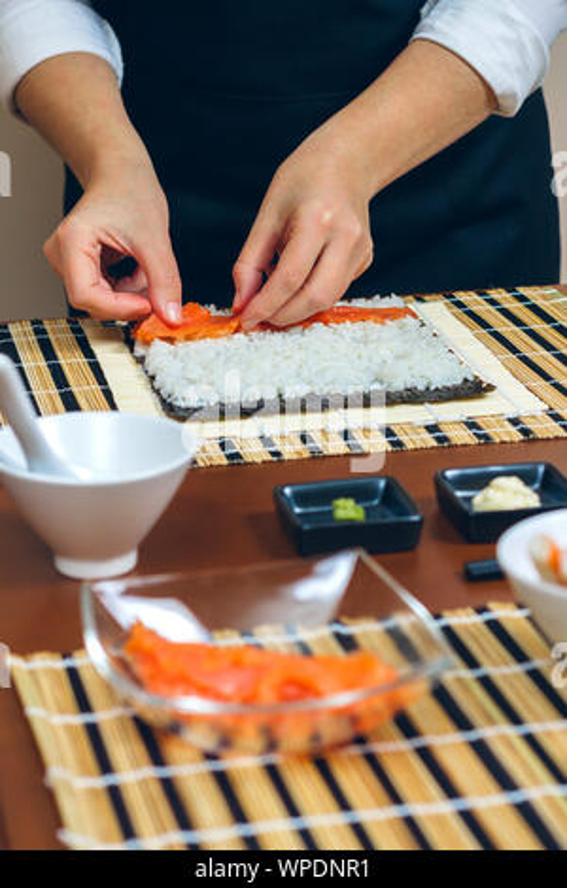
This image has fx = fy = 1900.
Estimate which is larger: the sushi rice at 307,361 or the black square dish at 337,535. the sushi rice
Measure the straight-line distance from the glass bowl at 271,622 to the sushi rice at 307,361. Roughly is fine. approx. 33 cm
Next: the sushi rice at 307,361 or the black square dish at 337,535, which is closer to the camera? the black square dish
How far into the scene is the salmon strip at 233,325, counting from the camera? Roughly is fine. approx. 122 cm
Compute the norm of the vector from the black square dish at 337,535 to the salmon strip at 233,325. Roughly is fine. approx. 29 cm
